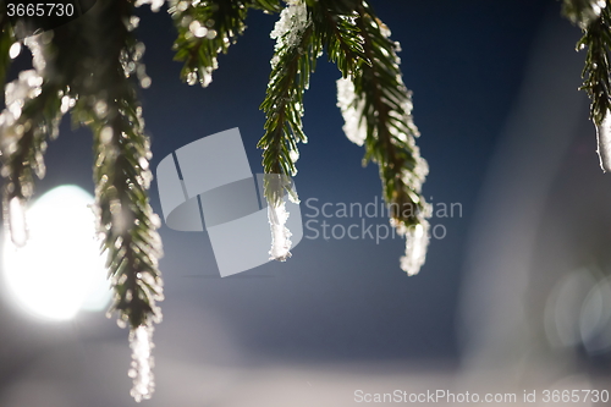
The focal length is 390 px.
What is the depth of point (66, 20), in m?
0.182
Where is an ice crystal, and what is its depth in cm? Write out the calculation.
Pixel: (142, 363)
Opposite edges: (141, 325), (141, 400)
Size in the image = 400 − 325 = 75 px
Physical size ≈ 3.7 cm
Depth = focal length × physical size / size in the image = 390 × 3.7 / 75 = 19.2 cm
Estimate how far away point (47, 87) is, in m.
0.183
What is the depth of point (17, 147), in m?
0.182
